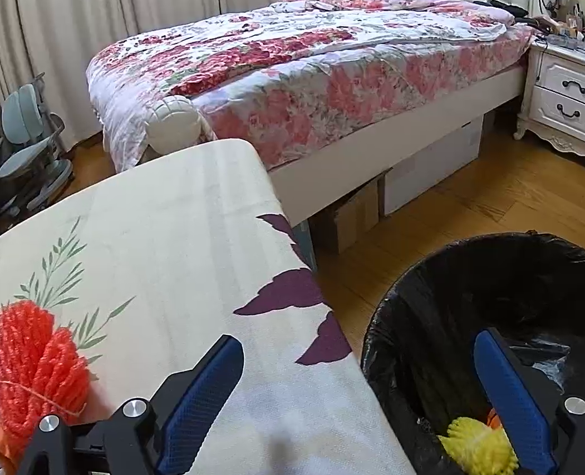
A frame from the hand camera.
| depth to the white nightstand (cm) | 111 |
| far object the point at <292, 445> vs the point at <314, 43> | point at <314, 43> |
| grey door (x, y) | not visible |
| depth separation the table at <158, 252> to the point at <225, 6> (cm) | 225 |
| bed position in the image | <331, 63> |
